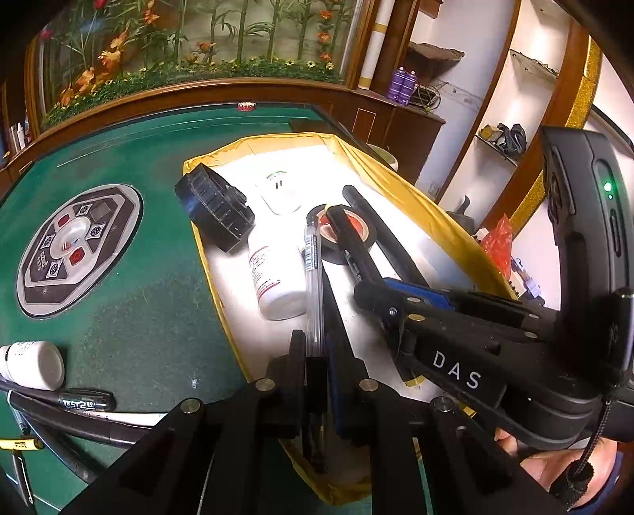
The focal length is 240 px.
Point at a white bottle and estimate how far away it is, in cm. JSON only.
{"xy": [276, 262], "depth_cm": 14.3}
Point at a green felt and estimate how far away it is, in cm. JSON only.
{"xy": [146, 336], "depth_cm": 13.2}
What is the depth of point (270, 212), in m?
0.21
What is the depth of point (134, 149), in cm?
28.4
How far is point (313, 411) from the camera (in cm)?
9.8
